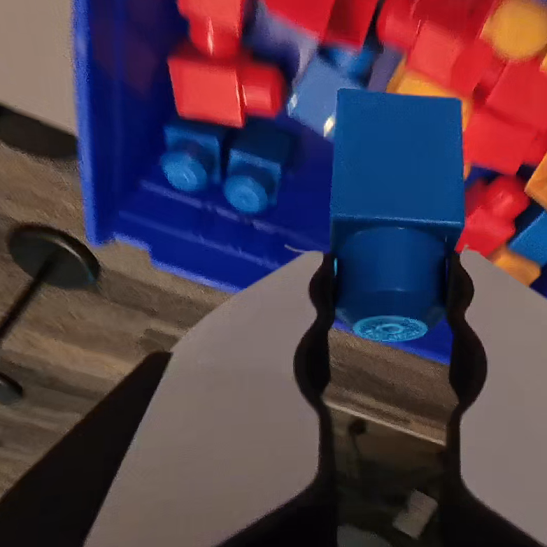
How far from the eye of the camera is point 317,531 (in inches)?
2.80

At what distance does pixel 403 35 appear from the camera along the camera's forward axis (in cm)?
27.9

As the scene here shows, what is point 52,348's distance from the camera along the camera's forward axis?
2.233m

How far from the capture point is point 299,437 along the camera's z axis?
0.078 m
